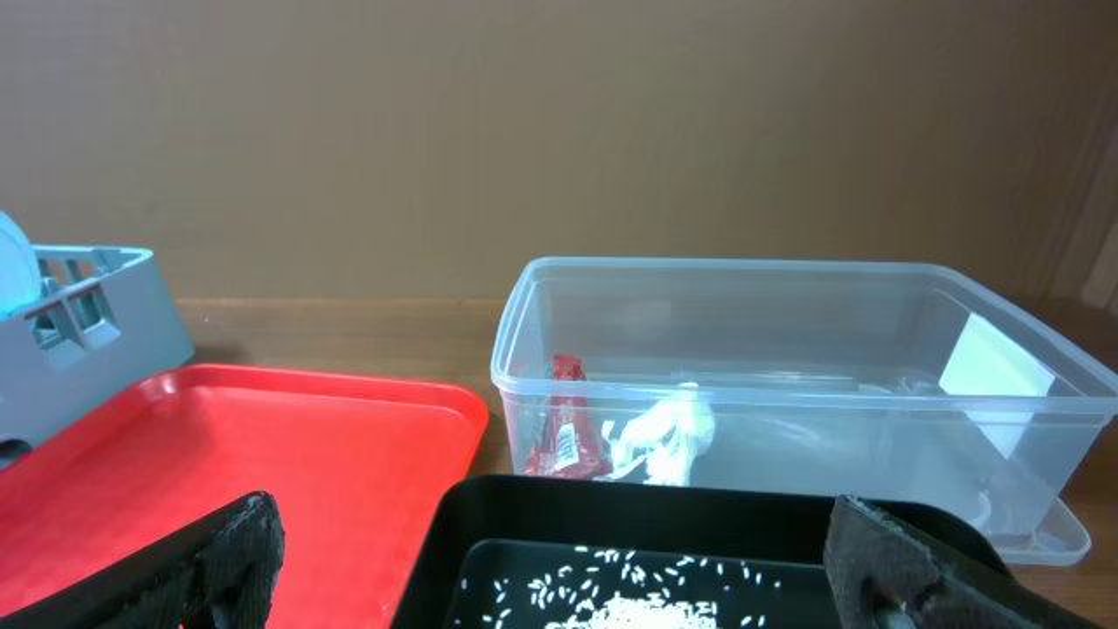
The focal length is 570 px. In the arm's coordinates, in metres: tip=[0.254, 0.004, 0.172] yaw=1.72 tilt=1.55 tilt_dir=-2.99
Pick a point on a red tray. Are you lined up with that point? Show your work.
Red tray: at (355, 444)
Going straight down, the gripper lands: below the picture
Offset right in the picture ≈ -0.145 m
Offset up in the picture ≈ 0.252 m
Picture right, in the arm's axes = (cos(yaw), sin(yaw)) = (cos(1.72), sin(1.72)) = (-0.149, 0.989)
Picture up, in the arm's axes = (-sin(yaw), cos(yaw)) = (-0.989, -0.149)
Move = offset right × picture right + offset up × picture up = -0.145 × (-0.149, 0.989) + 0.252 × (-0.989, -0.149) = (-0.228, -0.181) m
New position = tip + move = (0.254, 0.004) + (-0.228, -0.181) = (0.026, -0.177) m
Length of the move = √((-0.228)² + (-0.181)²) = 0.291 m
Lined up (within 0.02 m)? 0.291 ≥ 0.02, so no
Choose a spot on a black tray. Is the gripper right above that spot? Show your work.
Black tray: at (510, 525)
Going straight down, the gripper lands: below the picture
Offset right in the picture ≈ -0.027 m
Offset up in the picture ≈ 0.170 m
Picture right, in the arm's axes = (cos(yaw), sin(yaw)) = (cos(1.72), sin(1.72)) = (-0.149, 0.989)
Picture up, in the arm's axes = (-sin(yaw), cos(yaw)) = (-0.989, -0.149)
Move = offset right × picture right + offset up × picture up = -0.027 × (-0.149, 0.989) + 0.170 × (-0.989, -0.149) = (-0.164, -0.052) m
New position = tip + move = (0.254, 0.004) + (-0.164, -0.052) = (0.090, -0.048) m
Length of the move = √((-0.164)² + (-0.052)²) = 0.172 m
Lined up (within 0.02 m)? 0.172 ≥ 0.02, so no
